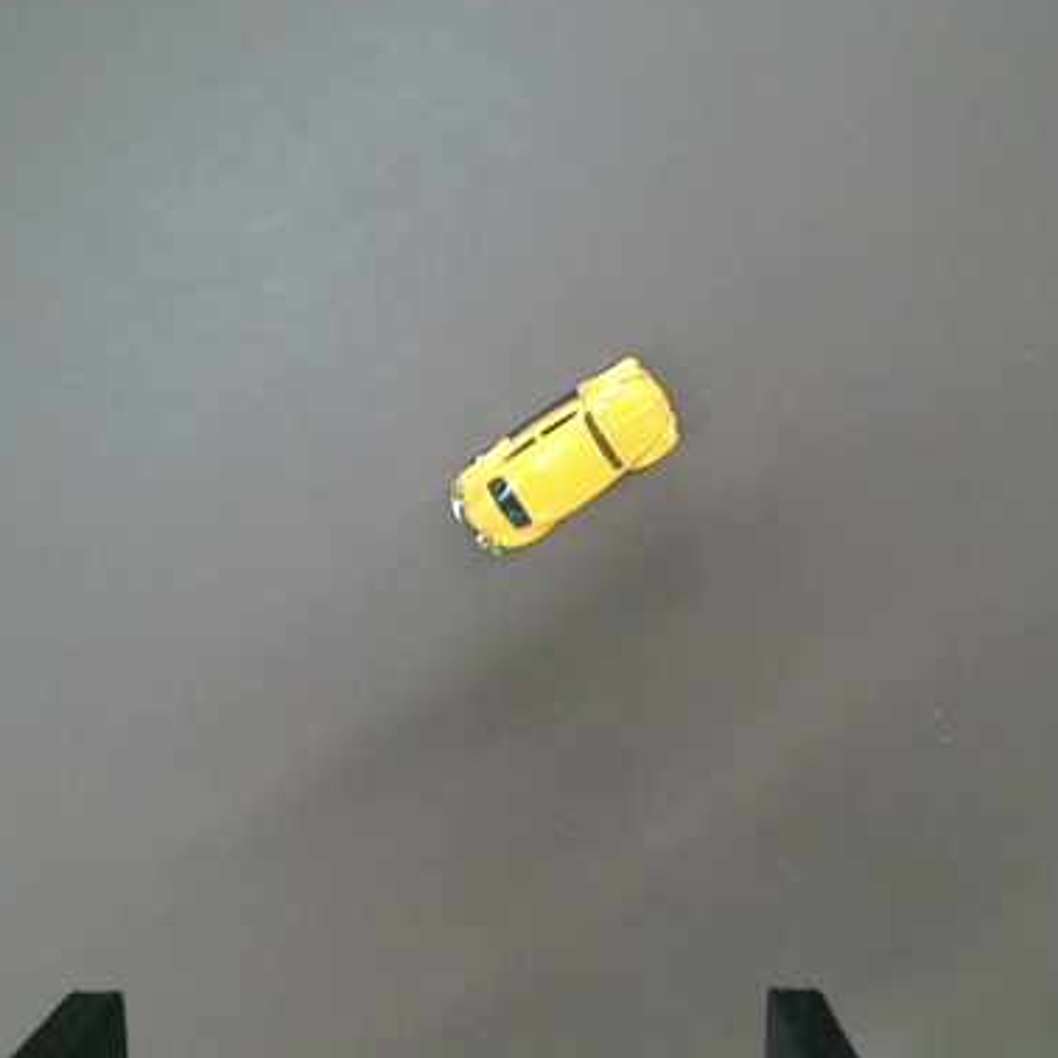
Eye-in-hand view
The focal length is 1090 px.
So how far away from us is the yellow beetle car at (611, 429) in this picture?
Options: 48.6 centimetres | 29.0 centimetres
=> 48.6 centimetres
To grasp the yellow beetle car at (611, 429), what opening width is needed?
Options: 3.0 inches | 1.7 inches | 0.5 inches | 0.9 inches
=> 1.7 inches
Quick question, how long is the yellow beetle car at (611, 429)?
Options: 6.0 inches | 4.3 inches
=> 4.3 inches
